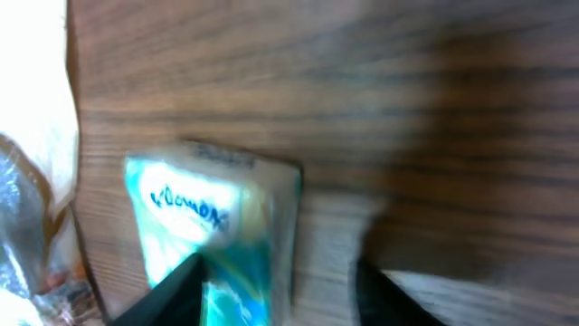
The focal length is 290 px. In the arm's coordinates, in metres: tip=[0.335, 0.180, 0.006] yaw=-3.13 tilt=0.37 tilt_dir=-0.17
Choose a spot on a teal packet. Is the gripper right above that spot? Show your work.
Teal packet: at (213, 195)
Going straight down, the gripper lands at: (286, 269)
Gap right in the picture ~ -0.019 m
Gap up in the picture ~ 0.027 m
Picture right, in the arm's axes = (cos(yaw), sin(yaw)) = (cos(-3.13), sin(-3.13)) = (-1.000, -0.012)
Picture up, in the arm's axes = (-sin(yaw), cos(yaw)) = (0.012, -1.000)
Move = gap right * picture right + gap up * picture up = -0.019 * (-1.000, -0.012) + 0.027 * (0.012, -1.000) = (0.019, -0.027) m
Goal = tip + move = (0.335, 0.180) + (0.019, -0.027) = (0.354, 0.153) m
Length of the move = sqrt(0.019**2 + (-0.027)**2) = 0.033 m
Lined up (within 0.02 m)? 0.033 >= 0.02, so no
